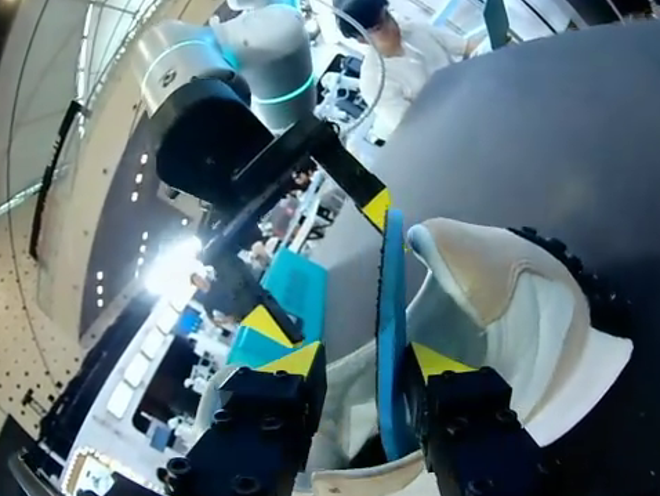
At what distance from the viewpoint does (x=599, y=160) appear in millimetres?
138

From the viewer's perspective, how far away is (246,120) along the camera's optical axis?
0.163 m

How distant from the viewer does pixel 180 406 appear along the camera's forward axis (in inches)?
175.80

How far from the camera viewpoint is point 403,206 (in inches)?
18.87

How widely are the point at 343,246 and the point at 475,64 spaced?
1.756 ft

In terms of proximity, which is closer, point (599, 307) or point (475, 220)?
point (599, 307)

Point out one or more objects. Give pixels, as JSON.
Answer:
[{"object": "blue-edged insole", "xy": [391, 296]}]

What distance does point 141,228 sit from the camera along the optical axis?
544.5 cm

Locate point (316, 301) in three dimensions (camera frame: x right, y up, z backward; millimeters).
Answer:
(-30, -119, -640)

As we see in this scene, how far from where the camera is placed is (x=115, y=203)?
15.946 feet

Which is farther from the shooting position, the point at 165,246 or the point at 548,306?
the point at 165,246

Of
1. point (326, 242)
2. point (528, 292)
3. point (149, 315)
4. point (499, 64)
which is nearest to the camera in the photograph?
point (528, 292)

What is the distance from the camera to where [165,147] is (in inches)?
5.26

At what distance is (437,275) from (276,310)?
0.395 ft

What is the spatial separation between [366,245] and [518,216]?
367 millimetres

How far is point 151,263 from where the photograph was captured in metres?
5.525

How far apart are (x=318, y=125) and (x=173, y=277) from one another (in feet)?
21.247

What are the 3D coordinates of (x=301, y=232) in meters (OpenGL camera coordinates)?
(-0.234, 0.123, -2.399)
